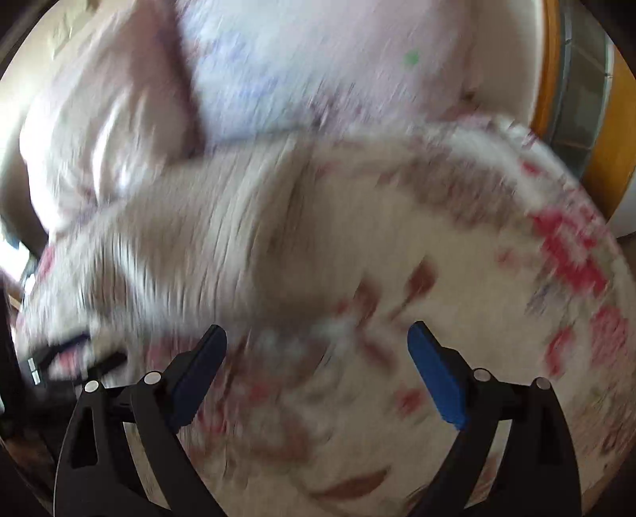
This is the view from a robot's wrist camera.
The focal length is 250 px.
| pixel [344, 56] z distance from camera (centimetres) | 20 |
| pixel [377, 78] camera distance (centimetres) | 22 |
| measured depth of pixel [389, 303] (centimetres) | 16 |
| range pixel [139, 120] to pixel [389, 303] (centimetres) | 38 |
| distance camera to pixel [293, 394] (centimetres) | 13 |
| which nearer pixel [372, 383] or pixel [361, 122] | pixel [372, 383] |
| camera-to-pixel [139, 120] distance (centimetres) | 23 |
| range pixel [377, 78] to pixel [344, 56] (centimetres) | 5 |
